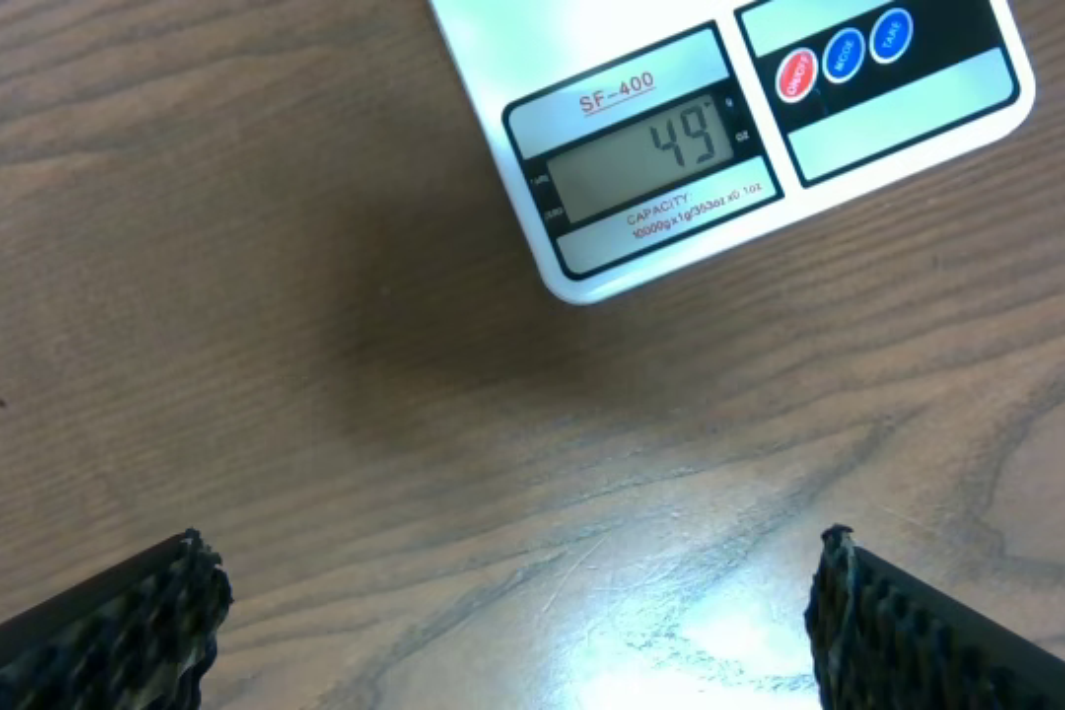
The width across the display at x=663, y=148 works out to 2 centimetres.
